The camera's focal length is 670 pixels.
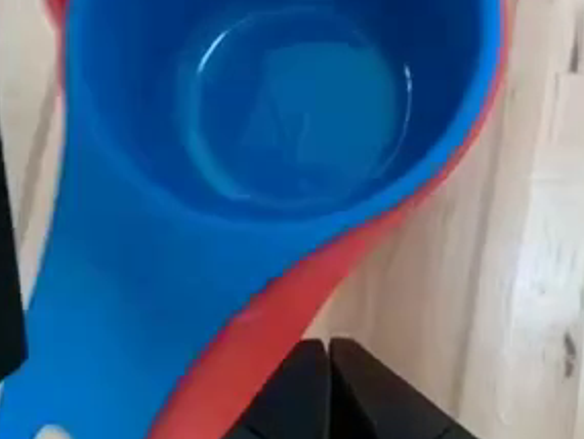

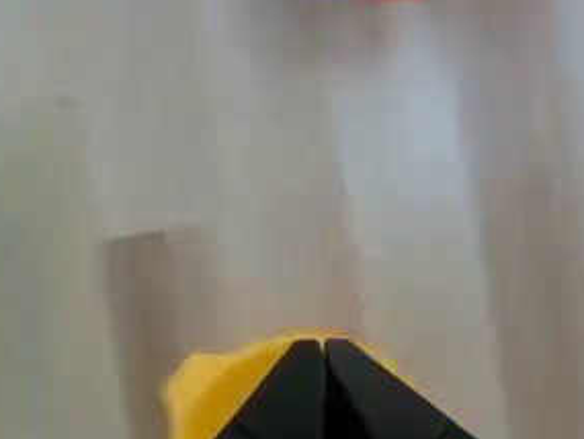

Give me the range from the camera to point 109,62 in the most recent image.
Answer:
0.236 meters
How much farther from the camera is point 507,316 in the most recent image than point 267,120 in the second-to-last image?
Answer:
0.064 meters
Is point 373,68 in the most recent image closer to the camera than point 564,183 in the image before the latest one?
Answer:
no
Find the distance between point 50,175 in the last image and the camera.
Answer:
0.232 meters
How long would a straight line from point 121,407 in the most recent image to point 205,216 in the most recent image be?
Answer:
0.072 meters
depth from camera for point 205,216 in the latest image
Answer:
0.231 meters
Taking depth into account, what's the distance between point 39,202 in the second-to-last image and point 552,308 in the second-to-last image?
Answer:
0.132 meters
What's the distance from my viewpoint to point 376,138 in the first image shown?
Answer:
0.162 meters
